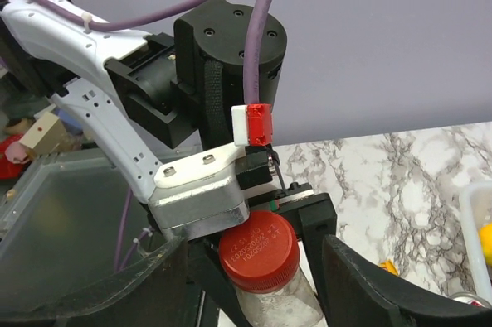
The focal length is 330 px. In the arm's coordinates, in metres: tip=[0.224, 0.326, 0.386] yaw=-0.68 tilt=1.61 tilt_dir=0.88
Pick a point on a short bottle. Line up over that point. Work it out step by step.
Short bottle: pixel (259, 250)
Where the gripper would land: (258, 255)
Offset right in the picture ≈ 0.001 m
Offset up in the picture ≈ 0.003 m
Picture right, in the arm's axes = (cos(yaw), sin(yaw)) = (cos(-0.68), sin(-0.68)) = (0.778, -0.629)
Picture up, in the arm's axes = (-sin(yaw), cos(yaw)) = (0.629, 0.778)
Move = offset right * picture right + offset up * picture up = 0.001 * (0.778, -0.629) + 0.003 * (0.629, 0.778) = (0.003, 0.002) m
New position = tip + move = (0.224, 0.326) + (0.003, 0.002) = (0.227, 0.328) m
Distance to move = sqrt(0.003^2 + 0.002^2) = 0.004 m
Lined up before moving (within 0.02 m)? 0.004 < 0.02, so yes
